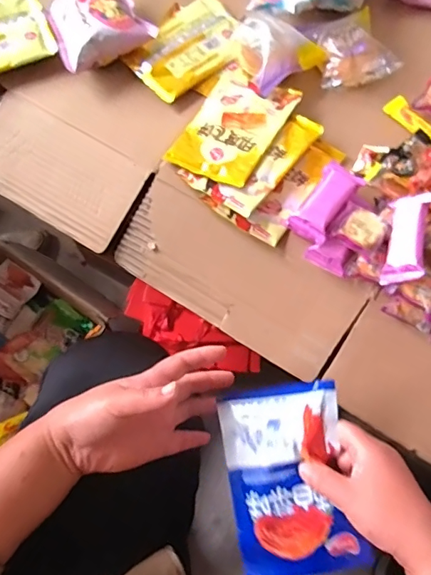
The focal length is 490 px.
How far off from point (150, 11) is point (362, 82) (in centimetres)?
31.8

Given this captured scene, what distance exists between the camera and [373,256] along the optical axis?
1.662 feet

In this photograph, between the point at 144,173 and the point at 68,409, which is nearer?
the point at 68,409

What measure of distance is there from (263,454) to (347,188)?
11.48 inches

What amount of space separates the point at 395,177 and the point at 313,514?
0.365m

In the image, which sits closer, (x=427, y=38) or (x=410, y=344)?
(x=410, y=344)

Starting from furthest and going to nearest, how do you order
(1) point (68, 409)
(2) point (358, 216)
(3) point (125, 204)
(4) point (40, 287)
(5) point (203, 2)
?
(4) point (40, 287)
(5) point (203, 2)
(3) point (125, 204)
(2) point (358, 216)
(1) point (68, 409)

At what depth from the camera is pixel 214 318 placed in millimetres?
555

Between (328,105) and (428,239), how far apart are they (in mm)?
221

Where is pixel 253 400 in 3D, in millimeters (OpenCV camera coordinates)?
(38, 111, 475)

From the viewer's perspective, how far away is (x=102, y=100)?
1.988 ft

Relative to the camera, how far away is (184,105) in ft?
1.972

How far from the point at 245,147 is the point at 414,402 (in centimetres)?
33.8

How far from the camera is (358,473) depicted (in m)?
0.418

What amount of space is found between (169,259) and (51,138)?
0.698 feet

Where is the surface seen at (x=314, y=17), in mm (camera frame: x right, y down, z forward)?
(129, -352, 642)

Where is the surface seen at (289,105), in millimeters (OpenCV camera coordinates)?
(88, -217, 583)

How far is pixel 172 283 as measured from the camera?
22.29 inches

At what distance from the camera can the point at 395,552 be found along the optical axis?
383 mm

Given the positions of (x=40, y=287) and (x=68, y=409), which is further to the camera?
(x=40, y=287)

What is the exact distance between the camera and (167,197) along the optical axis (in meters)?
0.566

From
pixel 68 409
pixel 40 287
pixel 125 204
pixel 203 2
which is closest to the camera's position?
pixel 68 409

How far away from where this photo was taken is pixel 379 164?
0.562 metres
